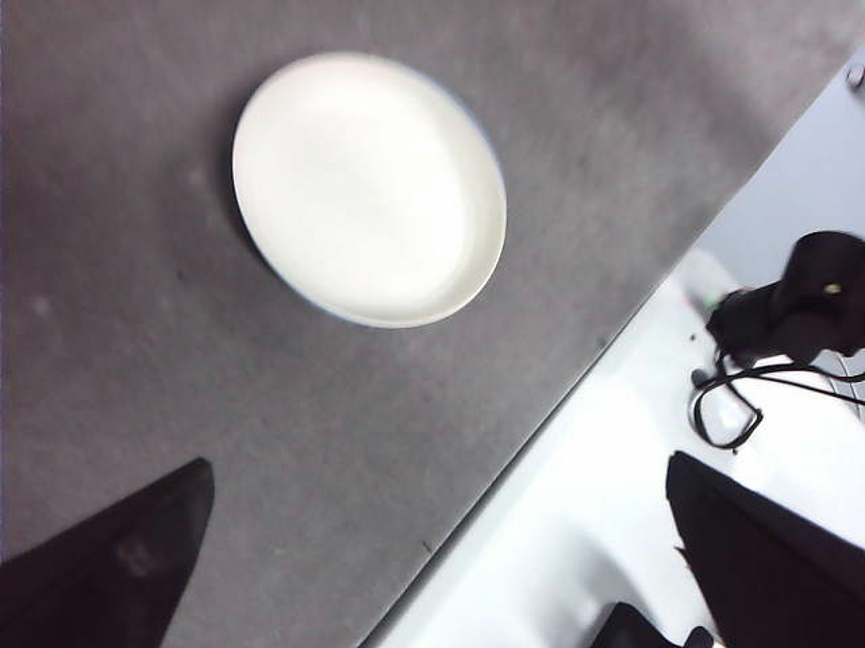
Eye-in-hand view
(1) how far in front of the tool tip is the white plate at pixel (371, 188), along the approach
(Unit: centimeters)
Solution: 36.4 centimetres
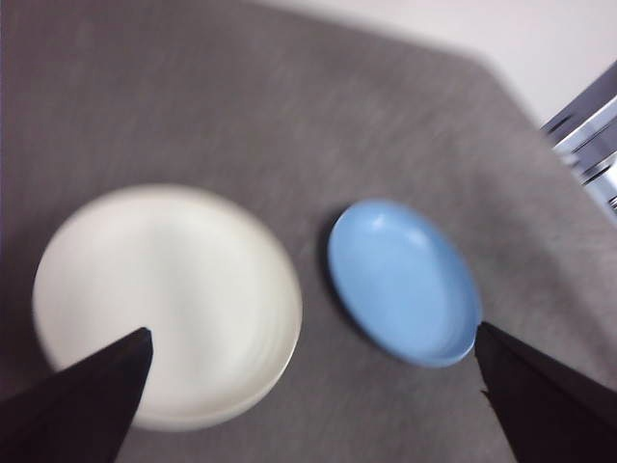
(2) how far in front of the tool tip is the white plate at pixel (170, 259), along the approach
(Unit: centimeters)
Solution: 25.1 centimetres
